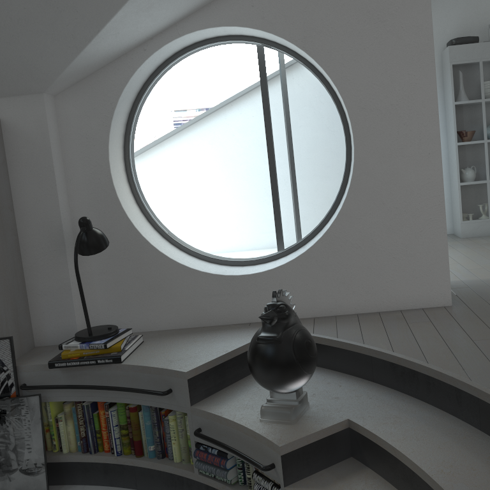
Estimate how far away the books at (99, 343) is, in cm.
310.7
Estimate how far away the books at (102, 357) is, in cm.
311.4
